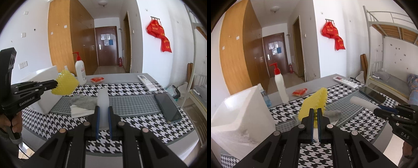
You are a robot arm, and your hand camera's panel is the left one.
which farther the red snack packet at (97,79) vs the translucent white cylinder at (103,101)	The red snack packet.
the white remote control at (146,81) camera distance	39.6 centimeters.
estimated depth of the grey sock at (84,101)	30.7 centimeters.
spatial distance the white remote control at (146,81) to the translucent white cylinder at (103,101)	36.2 centimeters.
